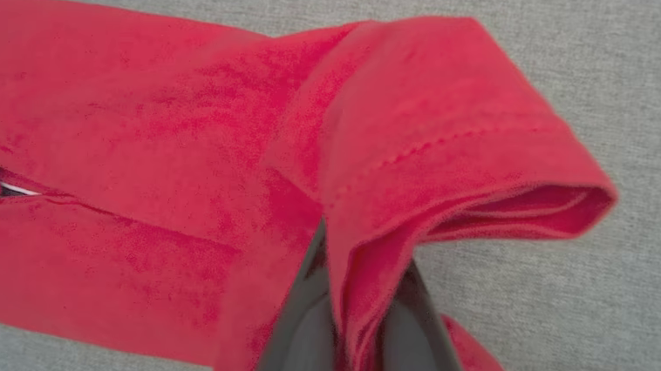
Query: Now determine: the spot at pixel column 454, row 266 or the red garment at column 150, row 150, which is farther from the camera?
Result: red garment at column 150, row 150
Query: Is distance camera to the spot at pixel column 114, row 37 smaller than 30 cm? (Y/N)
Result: Y
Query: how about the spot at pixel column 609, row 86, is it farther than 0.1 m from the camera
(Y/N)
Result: Y
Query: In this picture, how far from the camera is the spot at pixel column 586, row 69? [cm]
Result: 16.0
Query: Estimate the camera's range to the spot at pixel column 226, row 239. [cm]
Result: 17.9
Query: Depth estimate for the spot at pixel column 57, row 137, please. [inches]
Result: 7.8
